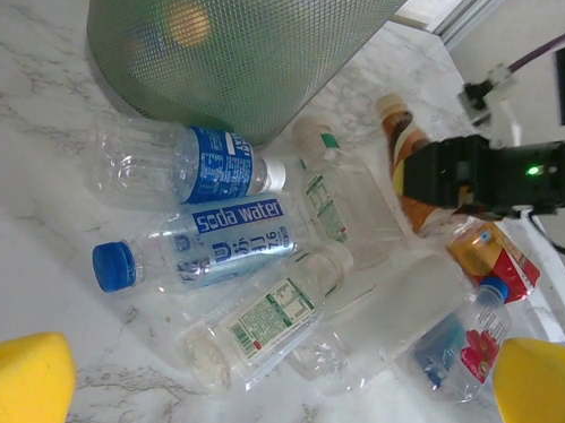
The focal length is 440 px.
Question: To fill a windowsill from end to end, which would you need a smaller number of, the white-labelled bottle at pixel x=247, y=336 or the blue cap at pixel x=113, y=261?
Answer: the white-labelled bottle

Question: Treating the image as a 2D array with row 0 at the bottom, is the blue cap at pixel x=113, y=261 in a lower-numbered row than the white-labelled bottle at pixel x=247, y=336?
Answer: no

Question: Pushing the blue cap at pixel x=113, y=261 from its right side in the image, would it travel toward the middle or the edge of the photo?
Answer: the edge

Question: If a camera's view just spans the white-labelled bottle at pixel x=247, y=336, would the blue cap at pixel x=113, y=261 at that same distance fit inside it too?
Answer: yes

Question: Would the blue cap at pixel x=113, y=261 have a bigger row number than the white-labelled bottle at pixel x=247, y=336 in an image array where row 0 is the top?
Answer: no

